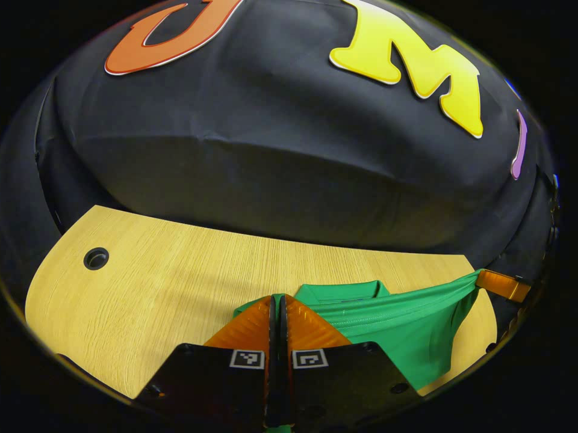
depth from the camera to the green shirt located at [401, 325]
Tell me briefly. Around 20.8cm.
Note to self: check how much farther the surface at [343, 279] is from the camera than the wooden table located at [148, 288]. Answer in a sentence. Depth difference is 9.9cm.
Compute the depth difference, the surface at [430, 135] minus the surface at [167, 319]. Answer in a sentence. The surface at [430, 135] is farther by 5.2cm.
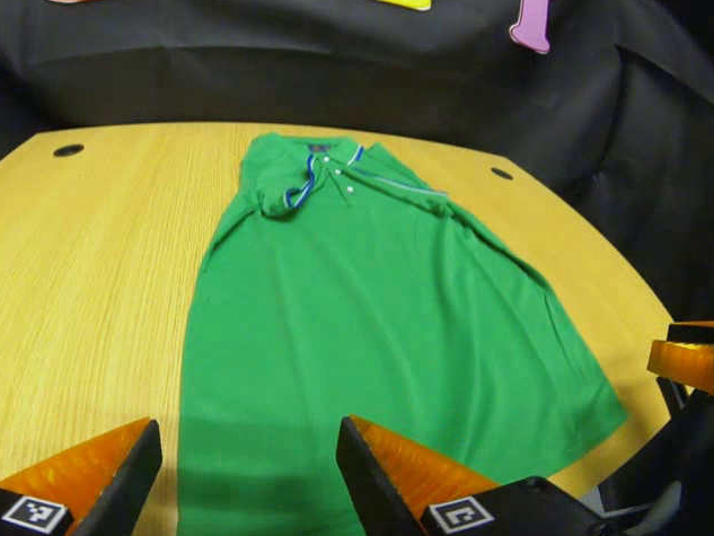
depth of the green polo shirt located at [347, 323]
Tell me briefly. Around 24.7cm.
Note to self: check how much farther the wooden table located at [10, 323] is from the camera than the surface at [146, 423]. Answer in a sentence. Depth difference is 4.7cm.
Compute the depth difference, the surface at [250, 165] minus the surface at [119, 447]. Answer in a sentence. The surface at [250, 165] is farther by 31.9cm.
